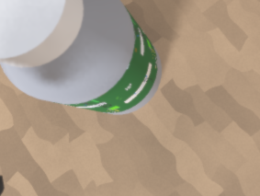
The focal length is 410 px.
Work out how far the bottle at <53, 29> is from the camera's viewpoint. Report lengths in mm.
=> about 99 mm
Estimate the camera's range to the spot at pixel <197, 63>. Report lengths in mm.
=> about 205 mm
What's the camera depth reading for the spot at pixel <169, 148>? Report lengths in mm.
=> about 205 mm
Which is farther out, the spot at pixel <39, 90> or the spot at pixel <134, 166>?
=> the spot at pixel <134, 166>
How distant is the spot at pixel <193, 117> from the bottle at <53, 29>? Report lengths in mm.
=> about 119 mm
What distance separates the spot at pixel <51, 158> from the camera? Report lengths in mm.
=> about 217 mm
